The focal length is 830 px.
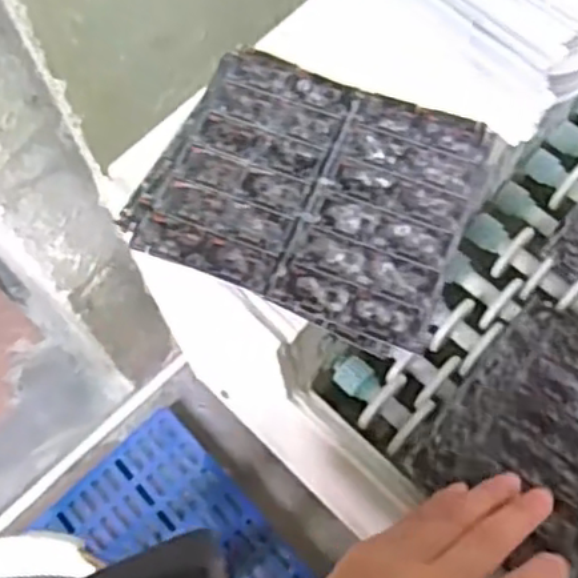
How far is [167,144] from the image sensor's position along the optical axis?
0.49 metres

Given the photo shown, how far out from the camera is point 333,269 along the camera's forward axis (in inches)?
17.80

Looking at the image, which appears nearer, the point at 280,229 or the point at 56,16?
the point at 280,229

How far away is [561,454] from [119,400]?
45.36 inches

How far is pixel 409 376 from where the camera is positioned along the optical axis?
55.3cm

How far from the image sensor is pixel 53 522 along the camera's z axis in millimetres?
1472

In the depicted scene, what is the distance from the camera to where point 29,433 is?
5.159 feet

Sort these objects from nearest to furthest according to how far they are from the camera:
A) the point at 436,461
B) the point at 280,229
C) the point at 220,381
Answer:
the point at 280,229 → the point at 436,461 → the point at 220,381

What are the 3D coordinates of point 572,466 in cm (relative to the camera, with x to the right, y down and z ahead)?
(16.5, 10.3, 49.4)

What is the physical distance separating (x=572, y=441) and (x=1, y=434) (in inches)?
51.75

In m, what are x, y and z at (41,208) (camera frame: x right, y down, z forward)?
(-0.277, -0.092, 0.937)

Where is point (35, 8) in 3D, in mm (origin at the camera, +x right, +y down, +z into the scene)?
(-213, -235, 681)

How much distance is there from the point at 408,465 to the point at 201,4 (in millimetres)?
546

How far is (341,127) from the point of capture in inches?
19.09

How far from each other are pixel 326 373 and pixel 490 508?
0.15m

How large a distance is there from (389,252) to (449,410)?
125mm

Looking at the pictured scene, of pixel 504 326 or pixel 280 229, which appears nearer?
pixel 280 229

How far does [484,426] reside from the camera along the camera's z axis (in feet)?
1.68

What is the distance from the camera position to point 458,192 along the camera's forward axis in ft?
1.53

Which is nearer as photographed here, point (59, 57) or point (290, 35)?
point (290, 35)

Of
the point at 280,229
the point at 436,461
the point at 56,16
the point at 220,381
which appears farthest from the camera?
the point at 220,381

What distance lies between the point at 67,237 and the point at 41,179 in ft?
0.42

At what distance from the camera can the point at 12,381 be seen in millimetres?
1620
